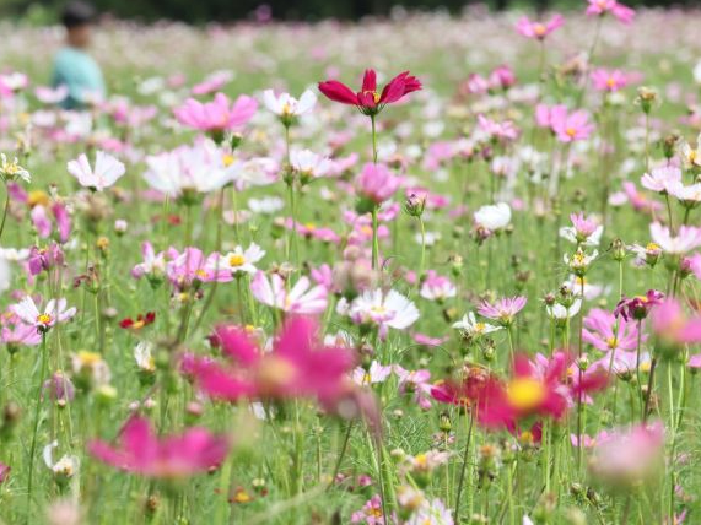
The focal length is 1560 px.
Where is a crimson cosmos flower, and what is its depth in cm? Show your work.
Pixel: (370, 91)
Edge pixels: (323, 95), (420, 87)
Size in pixels = sqrt((420 - 323)^2 + (95 - 87)^2) = 97 px
Physical size ≈ 7.1 cm
Depth = focal length * physical size / size in pixels = 1560 * 7.1 / 97 = 114.2 cm
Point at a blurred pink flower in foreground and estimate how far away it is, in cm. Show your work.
Pixel: (276, 366)
Edge pixels: (190, 367), (354, 363)
Size in pixels = sqrt((354 - 190)^2 + (367 - 363)^2) = 164 px
Physical size ≈ 8.3 cm
Depth = focal length * physical size / size in pixels = 1560 * 8.3 / 164 = 79.0 cm
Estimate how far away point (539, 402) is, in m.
0.84
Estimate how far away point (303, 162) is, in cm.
124.4
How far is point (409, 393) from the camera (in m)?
1.29
